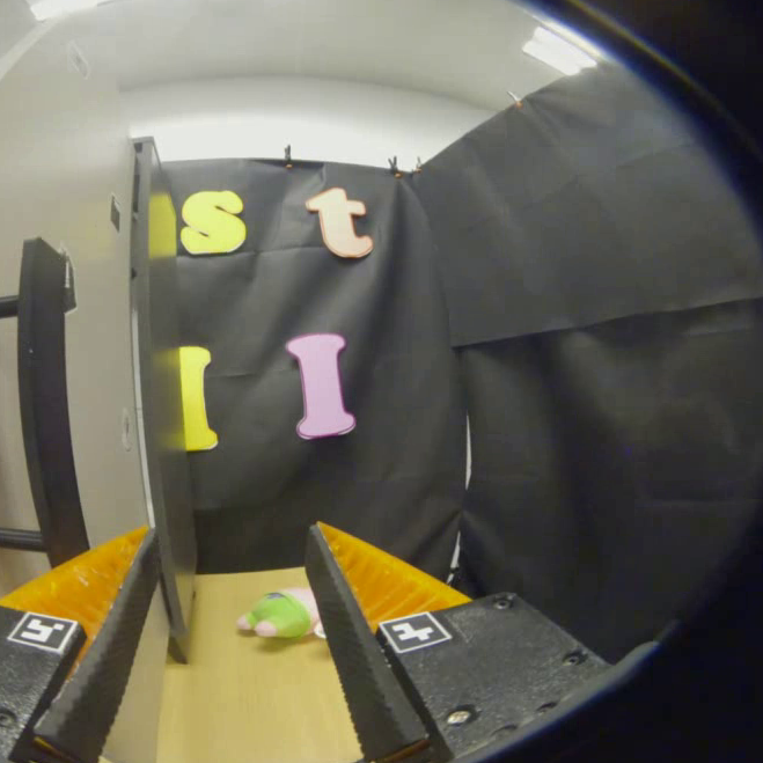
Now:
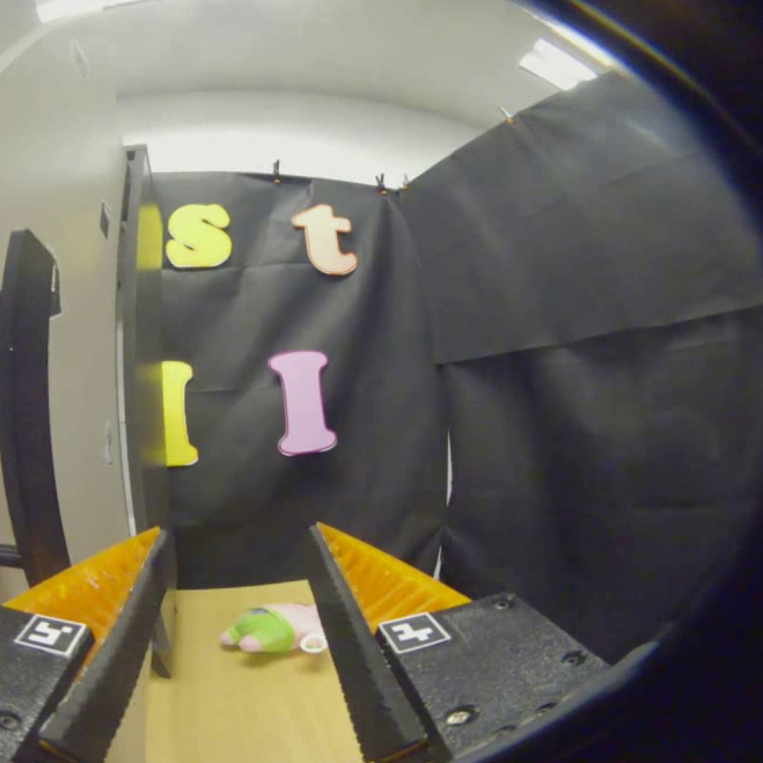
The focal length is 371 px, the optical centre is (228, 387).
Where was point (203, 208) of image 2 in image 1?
[215, 195]
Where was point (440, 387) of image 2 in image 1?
[458, 370]
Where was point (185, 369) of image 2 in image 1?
[203, 354]
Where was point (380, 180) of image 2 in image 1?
[393, 162]
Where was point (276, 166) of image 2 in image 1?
[287, 151]
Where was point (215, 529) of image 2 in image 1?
[235, 513]
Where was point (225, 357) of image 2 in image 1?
[242, 341]
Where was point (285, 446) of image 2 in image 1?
[303, 429]
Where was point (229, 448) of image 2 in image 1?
[248, 432]
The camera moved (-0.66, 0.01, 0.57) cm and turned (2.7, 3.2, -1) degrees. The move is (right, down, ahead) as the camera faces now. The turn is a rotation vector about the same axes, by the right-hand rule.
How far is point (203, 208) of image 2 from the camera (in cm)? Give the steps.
Match in image 1: (215, 195)
Lens distortion: too large to triangulate
Depth ~ 99.6 cm
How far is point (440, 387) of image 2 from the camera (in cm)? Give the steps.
Match in image 1: (458, 370)
Lens distortion: too large to triangulate
Depth ~ 94.2 cm
